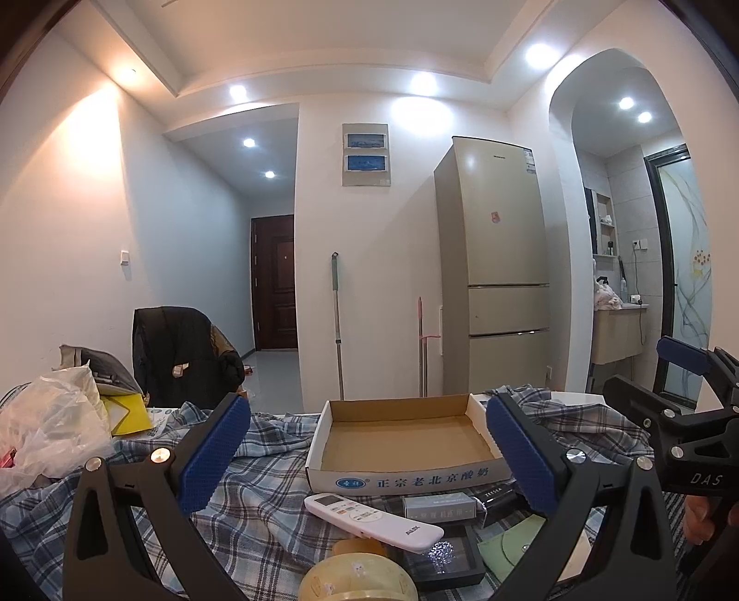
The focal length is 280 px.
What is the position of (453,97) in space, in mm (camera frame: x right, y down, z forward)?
(666, -1695, 1702)

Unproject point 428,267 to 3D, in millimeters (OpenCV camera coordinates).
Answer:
(385, -291, 1807)

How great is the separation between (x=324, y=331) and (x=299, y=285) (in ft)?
1.113

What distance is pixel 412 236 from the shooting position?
1.790m

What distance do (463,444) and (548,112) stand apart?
2123 millimetres

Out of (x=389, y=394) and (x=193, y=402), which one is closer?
(x=193, y=402)

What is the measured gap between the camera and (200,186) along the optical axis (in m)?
2.493

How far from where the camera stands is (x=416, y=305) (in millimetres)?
1812

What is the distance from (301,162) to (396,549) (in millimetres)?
2025

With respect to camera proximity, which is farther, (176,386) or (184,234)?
(184,234)

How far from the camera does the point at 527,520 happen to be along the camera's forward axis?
18.7 centimetres

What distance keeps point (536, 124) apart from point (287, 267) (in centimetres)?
384.1

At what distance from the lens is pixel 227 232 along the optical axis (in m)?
3.325

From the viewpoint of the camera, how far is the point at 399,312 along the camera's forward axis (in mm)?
1810

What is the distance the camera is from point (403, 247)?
5.878 ft

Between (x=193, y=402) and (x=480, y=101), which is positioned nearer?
(x=193, y=402)

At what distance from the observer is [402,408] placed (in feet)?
1.456
